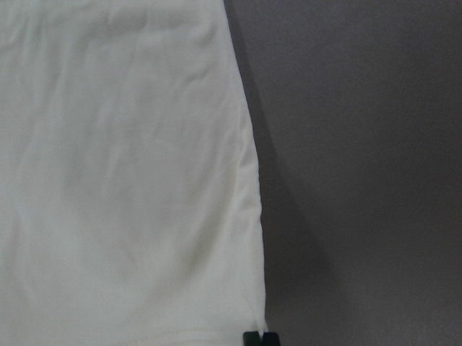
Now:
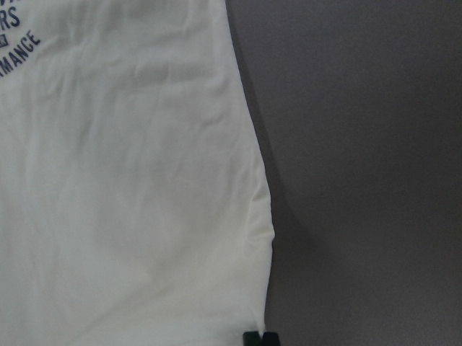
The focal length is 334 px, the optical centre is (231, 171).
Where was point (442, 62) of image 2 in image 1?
[454, 11]
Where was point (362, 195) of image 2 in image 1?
[362, 161]
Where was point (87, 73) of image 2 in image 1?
[54, 19]
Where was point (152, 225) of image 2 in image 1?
[126, 193]
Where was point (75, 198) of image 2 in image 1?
[39, 162]
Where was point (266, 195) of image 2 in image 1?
[254, 160]
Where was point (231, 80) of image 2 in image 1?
[218, 28]
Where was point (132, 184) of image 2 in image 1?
[104, 146]
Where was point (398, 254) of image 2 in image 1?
[400, 226]
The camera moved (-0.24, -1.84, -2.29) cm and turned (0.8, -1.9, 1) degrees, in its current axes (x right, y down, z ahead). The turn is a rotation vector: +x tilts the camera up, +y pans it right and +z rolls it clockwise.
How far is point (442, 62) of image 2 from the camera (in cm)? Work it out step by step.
Match in image 1: (454, 11)
Lens distortion: small
Without the rotation = (454, 11) rotated by (-0.8, 1.9, -1) degrees = (466, 9)
Shift in y = 9 - 62 = -53 px
Pixels from centre = 9 - 171 = -162 px
Depth = (focal length * move down - pixels from centre * move ahead) / shift = (334 * (-1.84) - (-162) * (-2.29)) / (-53) = (-614.56 - 370.98) / (-53) = -985.54 / (-53) = 18.6 cm
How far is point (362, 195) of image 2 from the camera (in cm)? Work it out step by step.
Match in image 1: (362, 161)
Lens distortion: small
Without the rotation = (362, 161) rotated by (-0.8, 1.9, -1) degrees = (375, 163)
Shift in y = 163 - 195 = -32 px
Pixels from centre = 163 - 171 = -8 px
Depth = (focal length * move down - pixels from centre * move ahead) / shift = (334 * (-1.84) - (-8) * (-2.29)) / (-32) = (-614.56 - 18.32) / (-32) = -632.88 / (-32) = 19.8 cm
